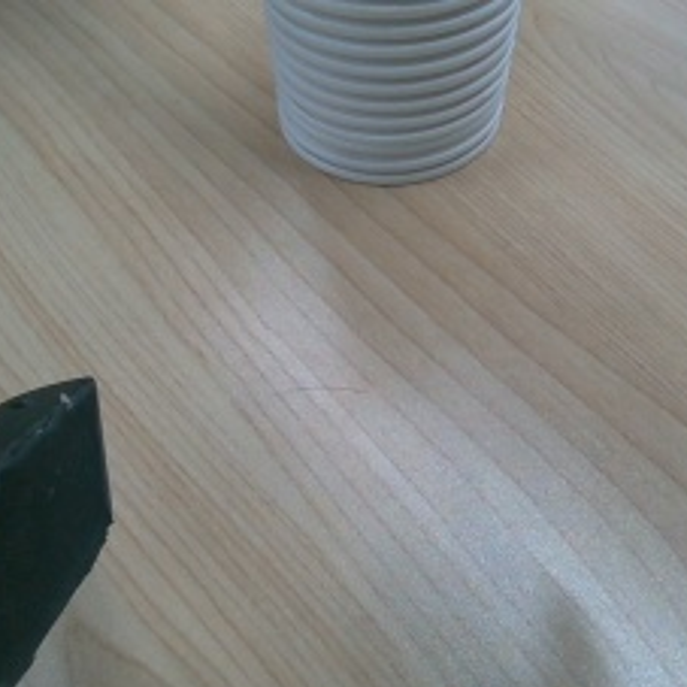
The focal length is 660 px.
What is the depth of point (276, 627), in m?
0.14
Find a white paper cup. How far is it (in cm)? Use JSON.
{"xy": [391, 68], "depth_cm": 16.7}
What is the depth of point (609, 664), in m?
0.13
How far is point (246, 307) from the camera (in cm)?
17.8
